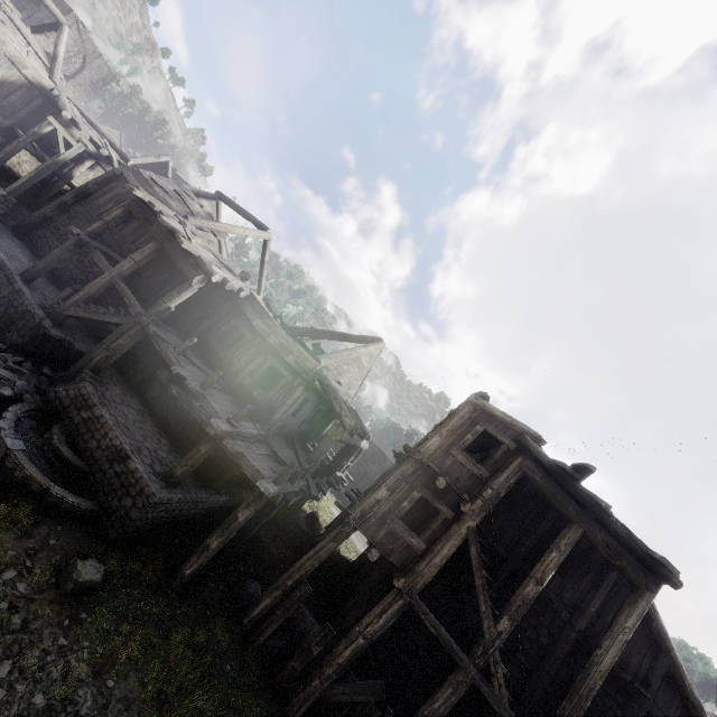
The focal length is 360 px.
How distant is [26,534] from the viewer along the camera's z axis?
25.2 feet

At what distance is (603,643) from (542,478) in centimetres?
422

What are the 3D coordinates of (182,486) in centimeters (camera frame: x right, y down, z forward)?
(-530, 385, 1077)

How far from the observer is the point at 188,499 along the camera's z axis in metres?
10.4

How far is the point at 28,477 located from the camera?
8.10 m

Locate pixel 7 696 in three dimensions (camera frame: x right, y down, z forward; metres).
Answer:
(-5.59, 5.37, 5.70)

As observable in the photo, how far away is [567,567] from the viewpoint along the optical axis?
463 inches

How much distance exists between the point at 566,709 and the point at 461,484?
5675mm

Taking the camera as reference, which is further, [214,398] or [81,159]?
[81,159]

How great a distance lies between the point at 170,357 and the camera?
1123cm

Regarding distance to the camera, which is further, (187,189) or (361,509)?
(187,189)

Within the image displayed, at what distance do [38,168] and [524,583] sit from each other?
23.4 m

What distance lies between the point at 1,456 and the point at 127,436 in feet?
8.74

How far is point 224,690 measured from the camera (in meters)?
8.31

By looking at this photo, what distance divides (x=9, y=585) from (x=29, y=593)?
0.38 metres

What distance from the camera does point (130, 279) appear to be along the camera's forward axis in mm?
15094

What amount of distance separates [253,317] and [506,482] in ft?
34.6

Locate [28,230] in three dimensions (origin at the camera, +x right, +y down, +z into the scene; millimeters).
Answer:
(-15070, -5859, 16375)

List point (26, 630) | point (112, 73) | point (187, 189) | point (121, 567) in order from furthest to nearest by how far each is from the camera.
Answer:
point (112, 73), point (187, 189), point (121, 567), point (26, 630)

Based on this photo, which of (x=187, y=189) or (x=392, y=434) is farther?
(x=392, y=434)

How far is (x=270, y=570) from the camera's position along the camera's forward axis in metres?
12.5

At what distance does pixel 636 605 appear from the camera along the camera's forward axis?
31.3 ft

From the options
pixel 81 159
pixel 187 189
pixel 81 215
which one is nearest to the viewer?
pixel 81 215
